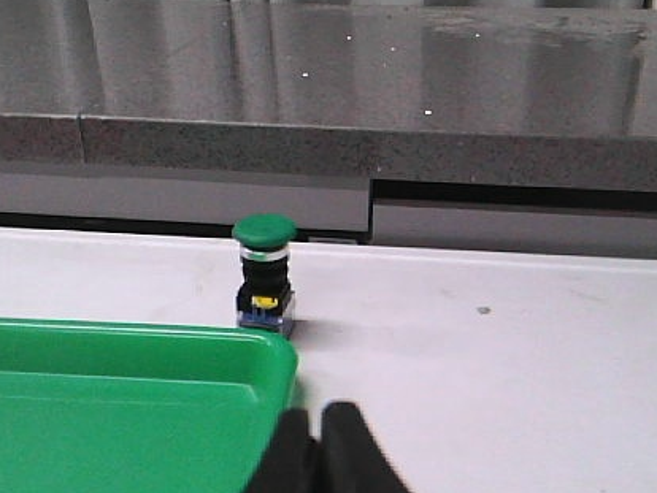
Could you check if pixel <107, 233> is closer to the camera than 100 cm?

Yes.

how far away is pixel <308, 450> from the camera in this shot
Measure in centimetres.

9.8 cm.

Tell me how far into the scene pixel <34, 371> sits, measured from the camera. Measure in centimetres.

45.1 cm.

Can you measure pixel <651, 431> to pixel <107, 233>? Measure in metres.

0.433 m.

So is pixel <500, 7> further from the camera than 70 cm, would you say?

Yes.

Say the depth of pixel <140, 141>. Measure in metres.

0.596 m.

